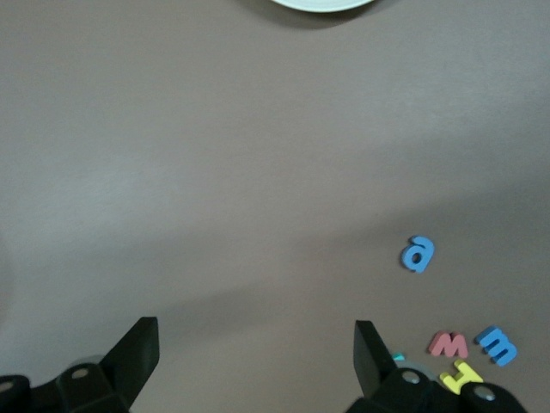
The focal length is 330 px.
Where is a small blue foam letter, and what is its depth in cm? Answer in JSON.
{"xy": [417, 255], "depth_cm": 32.7}
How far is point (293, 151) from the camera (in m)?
0.319
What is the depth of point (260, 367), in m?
0.347
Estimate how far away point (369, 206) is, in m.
0.324
